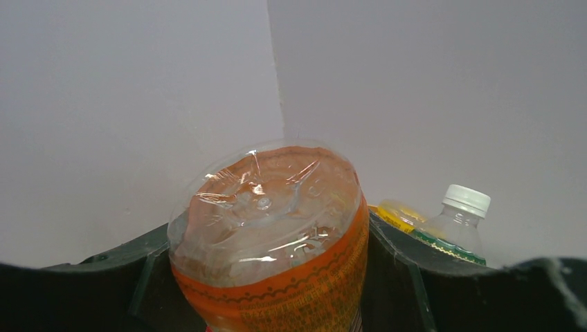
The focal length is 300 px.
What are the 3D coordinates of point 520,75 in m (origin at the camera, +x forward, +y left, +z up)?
(0.351, -0.263, 0.111)

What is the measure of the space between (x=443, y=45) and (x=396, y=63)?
0.198ft

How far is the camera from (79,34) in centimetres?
24.2

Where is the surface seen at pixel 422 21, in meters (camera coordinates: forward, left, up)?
(0.361, -0.151, 0.180)

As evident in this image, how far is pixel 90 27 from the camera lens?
0.249m

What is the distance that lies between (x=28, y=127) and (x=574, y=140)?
1.855 ft

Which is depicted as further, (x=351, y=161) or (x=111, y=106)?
(x=351, y=161)

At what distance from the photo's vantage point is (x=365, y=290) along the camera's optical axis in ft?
0.356

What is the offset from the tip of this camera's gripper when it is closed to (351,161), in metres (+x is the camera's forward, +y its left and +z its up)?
(0.405, -0.105, 0.031)

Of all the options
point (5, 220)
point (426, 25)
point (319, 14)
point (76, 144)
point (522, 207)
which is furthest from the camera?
point (522, 207)

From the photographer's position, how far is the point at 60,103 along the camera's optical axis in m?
0.242

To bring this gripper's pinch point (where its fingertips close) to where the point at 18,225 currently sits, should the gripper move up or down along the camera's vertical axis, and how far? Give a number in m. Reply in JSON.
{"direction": "down", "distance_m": 0.028}

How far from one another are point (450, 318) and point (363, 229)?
0.055 meters

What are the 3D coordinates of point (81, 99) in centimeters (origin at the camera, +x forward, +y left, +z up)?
(25.5, 18.5, 6.0)

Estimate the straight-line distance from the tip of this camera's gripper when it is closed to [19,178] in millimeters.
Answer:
226

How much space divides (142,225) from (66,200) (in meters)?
0.091

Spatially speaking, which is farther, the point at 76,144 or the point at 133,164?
the point at 133,164

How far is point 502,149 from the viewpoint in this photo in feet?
1.355

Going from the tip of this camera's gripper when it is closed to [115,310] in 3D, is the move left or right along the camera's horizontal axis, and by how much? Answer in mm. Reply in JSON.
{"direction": "left", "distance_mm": 31}

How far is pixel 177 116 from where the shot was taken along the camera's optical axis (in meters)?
0.347

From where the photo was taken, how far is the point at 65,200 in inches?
10.35

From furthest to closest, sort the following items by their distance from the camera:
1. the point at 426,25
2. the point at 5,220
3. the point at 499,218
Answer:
the point at 499,218 > the point at 426,25 > the point at 5,220

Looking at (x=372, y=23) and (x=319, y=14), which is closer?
(x=372, y=23)

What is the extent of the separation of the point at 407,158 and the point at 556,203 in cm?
21.2

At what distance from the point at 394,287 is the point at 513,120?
41.0cm

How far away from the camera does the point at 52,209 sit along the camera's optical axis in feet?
0.842

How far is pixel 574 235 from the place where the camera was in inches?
17.28
